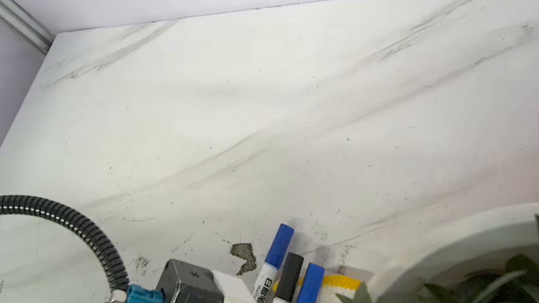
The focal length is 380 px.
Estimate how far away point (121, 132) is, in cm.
50.4
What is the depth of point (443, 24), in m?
0.339
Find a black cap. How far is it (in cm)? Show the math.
Pixel: (291, 267)
Endpoints: (283, 299), (295, 254)
Apparent span = √((295 − 283)² + (299 − 254)²) = 47 px
Actual span ≈ 3.4 cm
Depth = focal length × actual span ÷ apparent span = 380 × 3.4 ÷ 47 = 27.5 cm
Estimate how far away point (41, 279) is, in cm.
46.8
